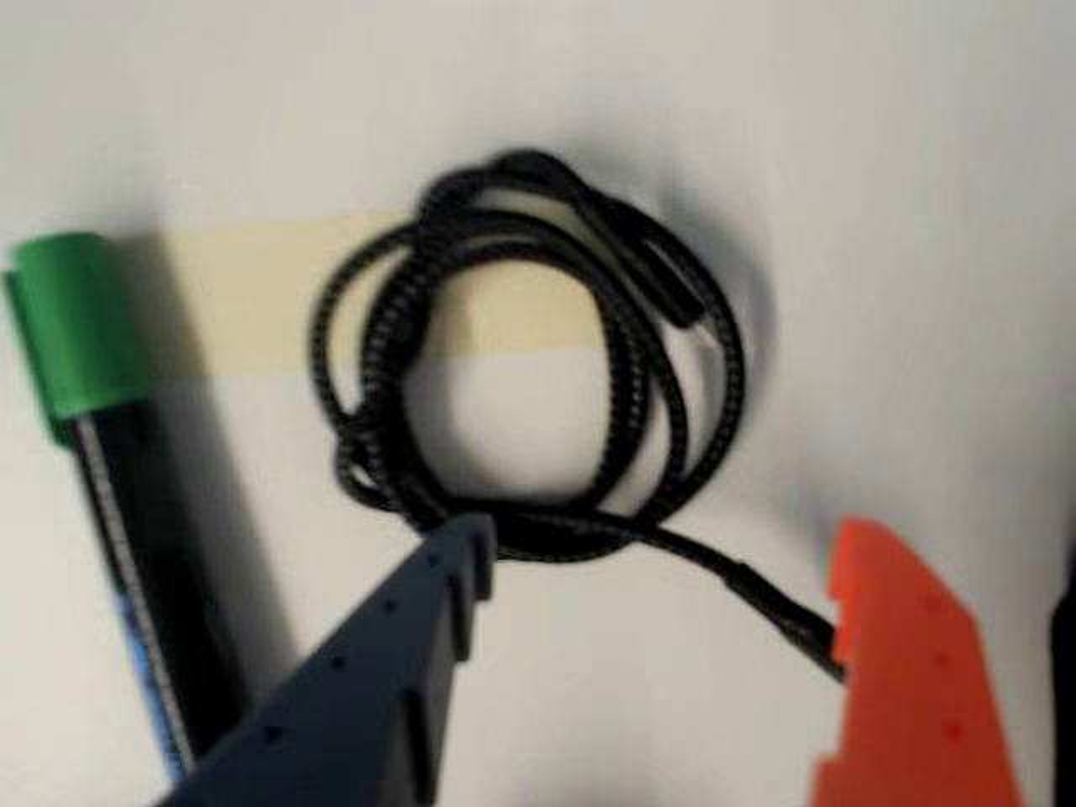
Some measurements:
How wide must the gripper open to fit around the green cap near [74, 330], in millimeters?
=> about 19 mm
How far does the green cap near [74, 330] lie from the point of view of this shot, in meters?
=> about 0.255 m
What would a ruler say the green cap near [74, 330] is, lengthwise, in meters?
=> about 0.032 m
